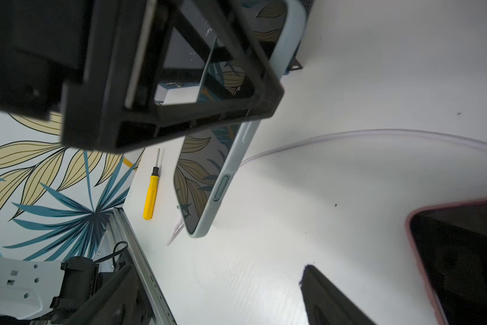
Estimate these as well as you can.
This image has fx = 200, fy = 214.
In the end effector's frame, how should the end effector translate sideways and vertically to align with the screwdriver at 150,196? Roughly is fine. 6 in to the left, 7 in down
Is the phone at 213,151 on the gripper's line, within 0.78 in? nope
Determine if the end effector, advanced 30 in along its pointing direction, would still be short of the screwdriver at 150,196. nope
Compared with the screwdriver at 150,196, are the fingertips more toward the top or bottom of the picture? bottom
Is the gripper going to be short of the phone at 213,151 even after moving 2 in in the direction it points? yep
